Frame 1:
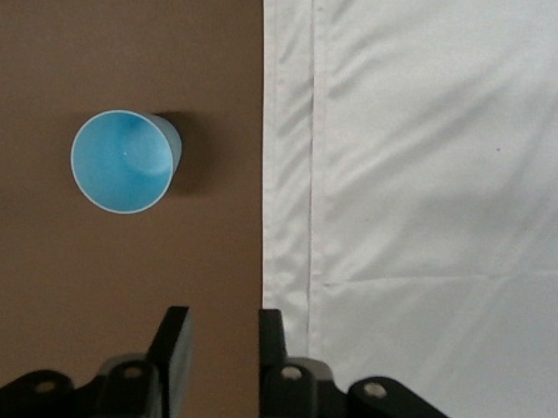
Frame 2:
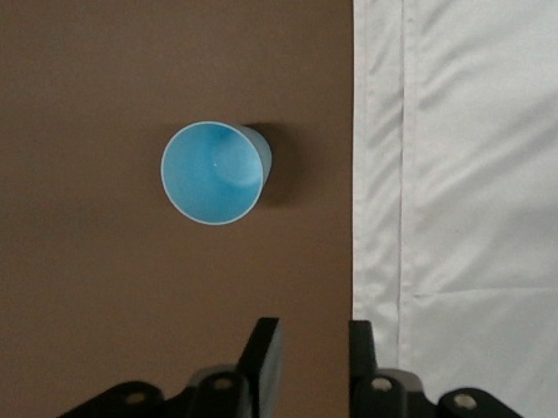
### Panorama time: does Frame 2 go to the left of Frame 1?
yes

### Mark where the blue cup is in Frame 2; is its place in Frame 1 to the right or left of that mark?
left

